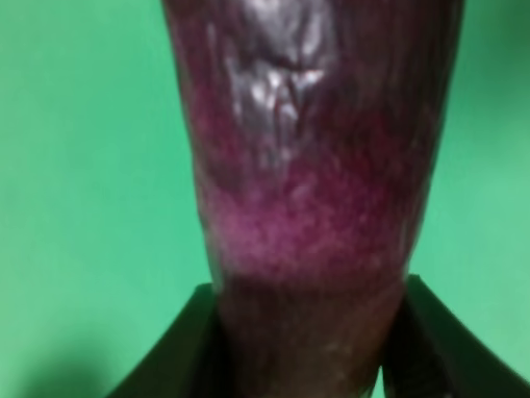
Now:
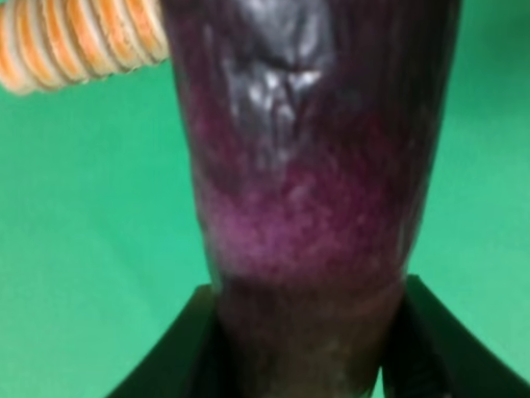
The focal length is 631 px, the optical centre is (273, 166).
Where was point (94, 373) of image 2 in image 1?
[104, 135]
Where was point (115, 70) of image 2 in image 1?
out of view
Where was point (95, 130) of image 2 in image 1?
out of view
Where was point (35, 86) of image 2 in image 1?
out of view
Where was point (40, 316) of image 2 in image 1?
[51, 65]
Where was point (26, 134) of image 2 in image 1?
out of view
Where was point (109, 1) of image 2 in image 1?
out of view
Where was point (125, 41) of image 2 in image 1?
out of view
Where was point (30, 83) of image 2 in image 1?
out of view
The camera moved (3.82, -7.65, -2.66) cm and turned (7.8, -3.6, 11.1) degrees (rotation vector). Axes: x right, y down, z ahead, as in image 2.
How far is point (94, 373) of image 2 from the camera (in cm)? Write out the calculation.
Same point in image 1: (104, 135)
Lens distortion: small
With the camera's turn undone = (104, 135) rotated by (-7.8, 3.6, -11.1) degrees = (150, 249)
Parallax in y = 249 - 373 = -124 px
Pixels from centre = 249 - 166 = 83 px
Depth = (focal length * move down - pixels from centre * move ahead) / parallax = (631 * (-7.65) - 83 * (-2.66)) / (-124) = (-4827.15 - (-220.78)) / (-124) = -4606.37 / (-124) = 37.1 cm
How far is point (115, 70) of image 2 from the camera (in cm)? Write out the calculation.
Same point in image 1: out of view, so can't triangulate
Estimated depth ≈ 36.2 cm
